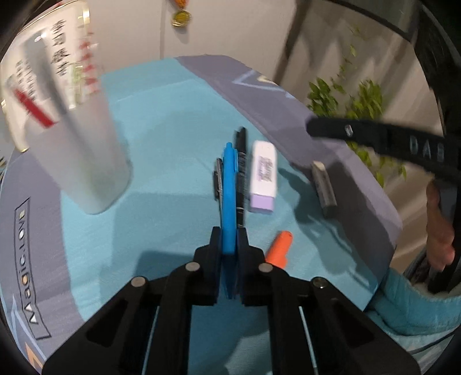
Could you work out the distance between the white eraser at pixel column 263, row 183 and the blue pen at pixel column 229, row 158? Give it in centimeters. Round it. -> roughly 4 cm
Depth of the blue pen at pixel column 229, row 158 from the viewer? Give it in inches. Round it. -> roughly 6 in
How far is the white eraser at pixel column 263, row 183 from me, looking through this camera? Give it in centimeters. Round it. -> roughly 15 cm
